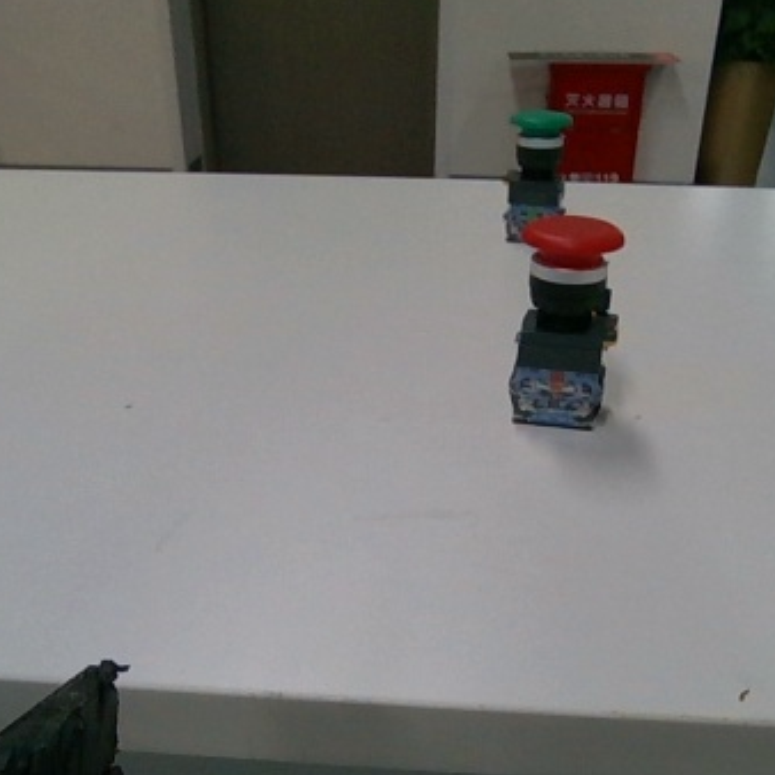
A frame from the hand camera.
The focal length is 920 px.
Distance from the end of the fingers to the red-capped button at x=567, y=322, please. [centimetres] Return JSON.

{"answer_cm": 27.1}

